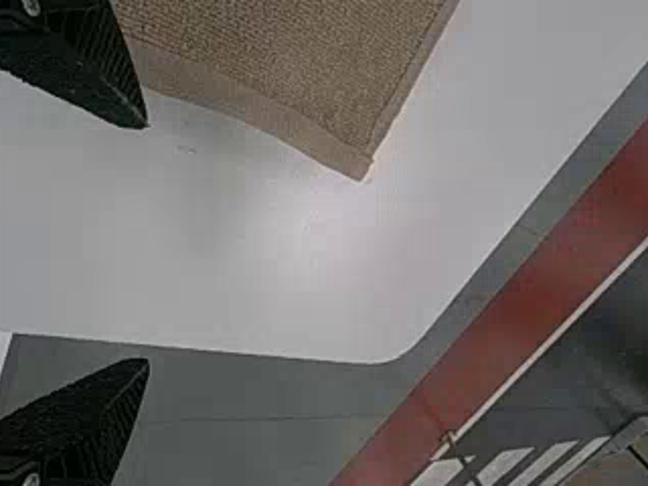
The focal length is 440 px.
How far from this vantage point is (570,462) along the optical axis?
5124 mm

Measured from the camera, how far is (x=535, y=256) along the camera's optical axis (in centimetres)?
200.9

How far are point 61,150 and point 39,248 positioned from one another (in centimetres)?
5.6

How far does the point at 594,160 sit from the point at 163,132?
1.946m

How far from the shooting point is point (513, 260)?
195.2 cm

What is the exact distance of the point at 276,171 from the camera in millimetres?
249

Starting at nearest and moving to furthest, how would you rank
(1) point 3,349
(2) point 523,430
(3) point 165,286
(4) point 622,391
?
(3) point 165,286 → (1) point 3,349 → (2) point 523,430 → (4) point 622,391

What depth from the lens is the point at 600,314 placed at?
9.111 feet

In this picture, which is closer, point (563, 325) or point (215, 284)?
point (215, 284)

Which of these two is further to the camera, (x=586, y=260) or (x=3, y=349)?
(x=586, y=260)

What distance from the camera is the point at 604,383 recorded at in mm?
3779

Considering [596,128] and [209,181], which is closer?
[209,181]

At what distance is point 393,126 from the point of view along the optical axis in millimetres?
262

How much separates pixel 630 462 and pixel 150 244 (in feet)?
27.254

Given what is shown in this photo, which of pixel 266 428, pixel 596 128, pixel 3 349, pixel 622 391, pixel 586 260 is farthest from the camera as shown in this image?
pixel 622 391

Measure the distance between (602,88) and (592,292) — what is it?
2624 millimetres

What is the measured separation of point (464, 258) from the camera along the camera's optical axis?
36.5cm

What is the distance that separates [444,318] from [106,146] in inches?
76.92

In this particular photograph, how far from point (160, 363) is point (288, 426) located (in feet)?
2.668

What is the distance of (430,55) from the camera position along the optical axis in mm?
227

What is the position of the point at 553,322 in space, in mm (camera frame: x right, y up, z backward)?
(1340, -467, -2553)

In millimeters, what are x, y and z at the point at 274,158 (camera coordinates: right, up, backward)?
(-28, 47, -244)

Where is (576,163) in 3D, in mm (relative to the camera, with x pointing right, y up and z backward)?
(988, 314, -1711)
